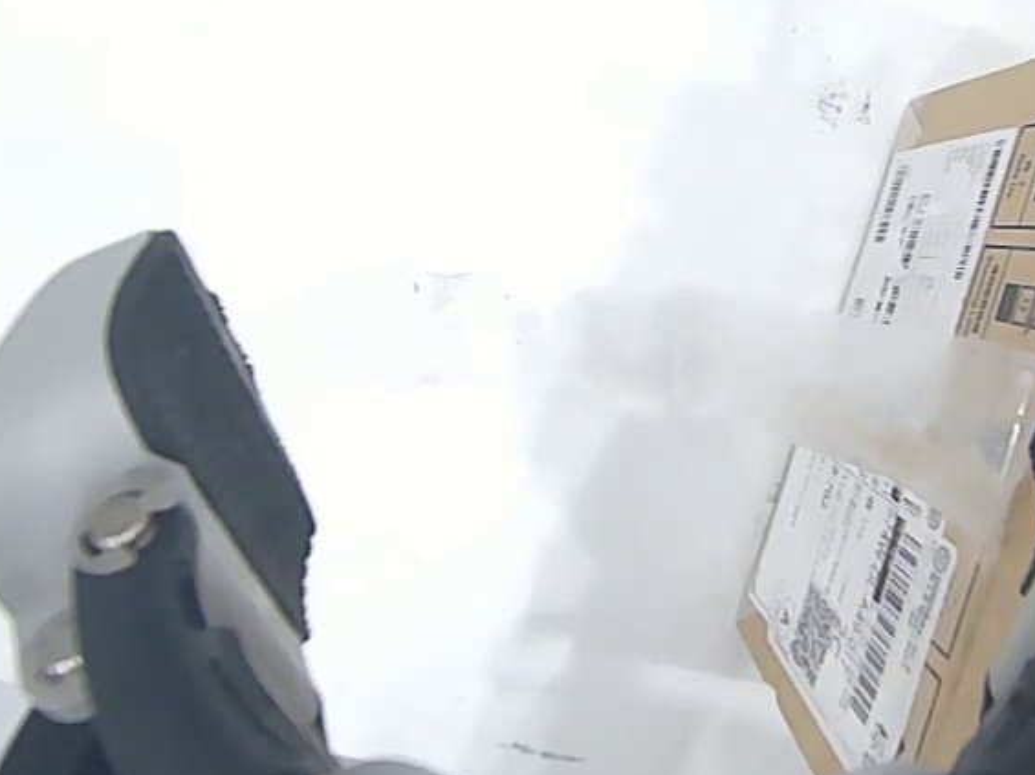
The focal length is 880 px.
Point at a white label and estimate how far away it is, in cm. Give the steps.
Position in the image: (852, 568)
Edges: (811, 708), (882, 480)
Span in pixels = sqrt((882 - 811)^2 + (708 - 480)^2) = 239 px
Real span: about 7.7 cm
Depth = focal length * real span / span in pixels = 880 * 7.7 / 239 = 28.4 cm
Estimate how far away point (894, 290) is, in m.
0.326
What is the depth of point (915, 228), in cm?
32.3
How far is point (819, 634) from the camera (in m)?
0.293
